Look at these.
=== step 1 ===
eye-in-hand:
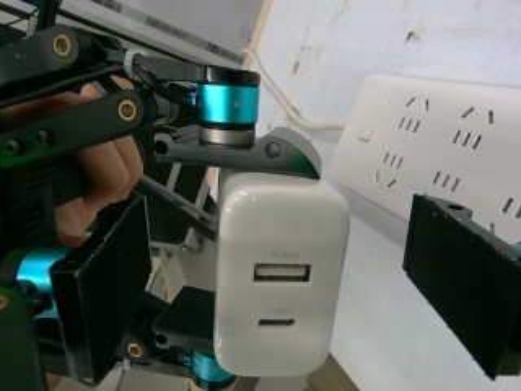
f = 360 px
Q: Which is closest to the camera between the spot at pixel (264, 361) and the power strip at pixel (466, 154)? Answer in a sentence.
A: Weighing the spot at pixel (264, 361) against the power strip at pixel (466, 154) for camera distance, the nearer is the spot at pixel (264, 361).
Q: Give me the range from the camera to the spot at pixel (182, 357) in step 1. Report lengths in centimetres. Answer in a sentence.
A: The estimated depth of the spot at pixel (182, 357) in step 1 from the camera is 9.5 cm.
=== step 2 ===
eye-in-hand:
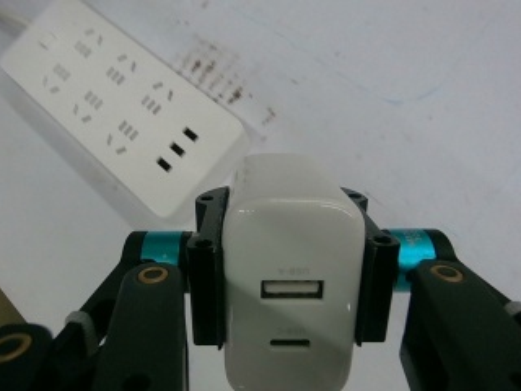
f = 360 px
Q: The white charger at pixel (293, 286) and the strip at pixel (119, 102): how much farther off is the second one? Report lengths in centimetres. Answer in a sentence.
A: The difference in camera distance, the strip at pixel (119, 102) minus the white charger at pixel (293, 286), is 18.1 cm.
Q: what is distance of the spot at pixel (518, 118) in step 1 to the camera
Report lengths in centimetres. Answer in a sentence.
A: The spot at pixel (518, 118) in step 1 lies at roughly 18.2 cm from the camera.
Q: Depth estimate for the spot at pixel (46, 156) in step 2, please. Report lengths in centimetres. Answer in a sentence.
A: From the look of it, the spot at pixel (46, 156) in step 2 is 28.9 cm from the camera.
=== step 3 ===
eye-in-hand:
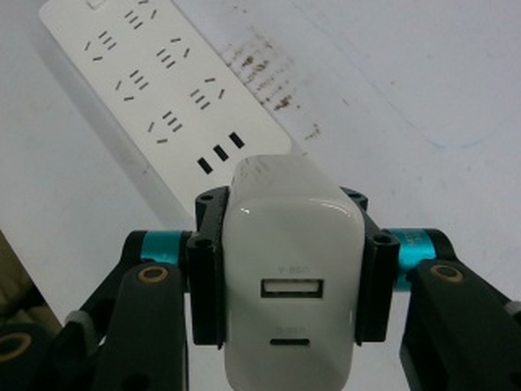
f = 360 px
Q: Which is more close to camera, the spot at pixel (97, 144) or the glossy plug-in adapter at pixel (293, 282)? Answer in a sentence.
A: Comparing the spot at pixel (97, 144) and the glossy plug-in adapter at pixel (293, 282), the smaller distance from the camera belongs to the glossy plug-in adapter at pixel (293, 282).
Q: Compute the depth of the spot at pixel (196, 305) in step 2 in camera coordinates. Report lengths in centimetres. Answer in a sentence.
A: The camera sees the spot at pixel (196, 305) in step 2 at a depth of 7.9 cm.
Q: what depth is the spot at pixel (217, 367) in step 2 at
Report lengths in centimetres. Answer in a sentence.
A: The z-distance from the camera to the spot at pixel (217, 367) in step 2 is 23.4 cm.
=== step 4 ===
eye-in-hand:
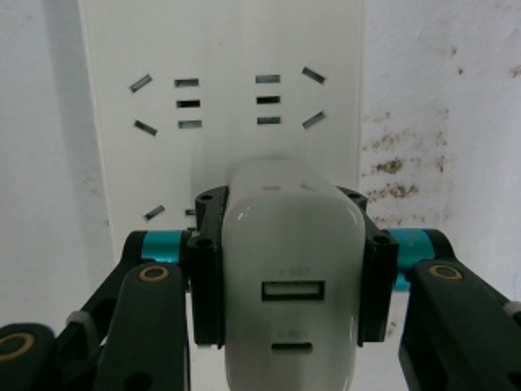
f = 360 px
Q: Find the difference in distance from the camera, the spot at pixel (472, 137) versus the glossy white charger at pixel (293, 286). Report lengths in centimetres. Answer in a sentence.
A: The front-to-back separation from the glossy white charger at pixel (293, 286) back to the spot at pixel (472, 137) is 7.2 cm.
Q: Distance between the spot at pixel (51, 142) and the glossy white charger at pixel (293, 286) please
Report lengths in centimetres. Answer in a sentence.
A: The Euclidean distance from the spot at pixel (51, 142) to the glossy white charger at pixel (293, 286) measures 11.7 cm.
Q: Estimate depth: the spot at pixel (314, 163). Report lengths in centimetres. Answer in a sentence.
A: The distance from the camera to the spot at pixel (314, 163) is 11.7 cm.
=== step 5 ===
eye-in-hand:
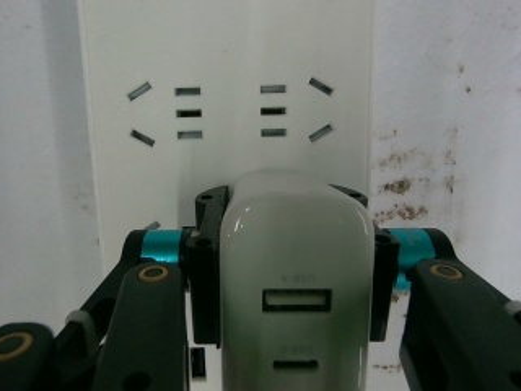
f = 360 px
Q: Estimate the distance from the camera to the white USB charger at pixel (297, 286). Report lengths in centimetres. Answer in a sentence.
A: The distance from the camera to the white USB charger at pixel (297, 286) is 7.0 cm.
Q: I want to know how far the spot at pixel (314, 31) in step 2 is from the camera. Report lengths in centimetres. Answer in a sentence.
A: In camera coordinates, the spot at pixel (314, 31) in step 2 has a depth of 28.3 cm.
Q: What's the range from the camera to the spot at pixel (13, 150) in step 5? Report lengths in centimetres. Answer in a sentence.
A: The depth of the spot at pixel (13, 150) in step 5 is 12.9 cm.
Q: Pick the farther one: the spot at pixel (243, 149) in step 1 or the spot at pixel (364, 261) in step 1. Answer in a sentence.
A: From the camera's viewpoint, the farther of the spot at pixel (243, 149) in step 1 and the spot at pixel (364, 261) in step 1 is the spot at pixel (364, 261) in step 1.
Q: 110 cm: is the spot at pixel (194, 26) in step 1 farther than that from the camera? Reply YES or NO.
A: YES
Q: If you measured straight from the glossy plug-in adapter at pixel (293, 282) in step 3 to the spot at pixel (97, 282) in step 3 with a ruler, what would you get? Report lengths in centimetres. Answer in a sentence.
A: Between the glossy plug-in adapter at pixel (293, 282) in step 3 and the spot at pixel (97, 282) in step 3, the distance is 22.9 cm.
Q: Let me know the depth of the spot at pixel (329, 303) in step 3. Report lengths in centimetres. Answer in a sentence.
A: The spot at pixel (329, 303) in step 3 lies at roughly 7.9 cm from the camera.
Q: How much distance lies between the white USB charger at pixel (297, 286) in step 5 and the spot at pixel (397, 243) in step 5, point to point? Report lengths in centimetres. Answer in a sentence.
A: The actual distance between the white USB charger at pixel (297, 286) in step 5 and the spot at pixel (397, 243) in step 5 is close to 2.5 cm.
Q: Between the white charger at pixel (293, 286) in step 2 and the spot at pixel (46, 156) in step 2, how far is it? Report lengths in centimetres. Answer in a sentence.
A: The segment joining the spot at pixel (46, 156) in step 2 and the white charger at pixel (293, 286) in step 2 has a length of 28.9 cm.
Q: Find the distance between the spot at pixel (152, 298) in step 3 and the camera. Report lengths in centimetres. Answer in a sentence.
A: The distance between the camera and the spot at pixel (152, 298) in step 3 comes out to 6.2 cm.
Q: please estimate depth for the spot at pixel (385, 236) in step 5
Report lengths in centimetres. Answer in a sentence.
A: The photo places the spot at pixel (385, 236) in step 5 at a depth of 8.1 cm.
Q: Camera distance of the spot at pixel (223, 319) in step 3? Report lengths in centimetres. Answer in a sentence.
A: Seen from the camera, the spot at pixel (223, 319) in step 3 lies at a depth of 8.3 cm.
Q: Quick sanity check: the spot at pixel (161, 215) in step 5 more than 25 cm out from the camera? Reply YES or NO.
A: NO
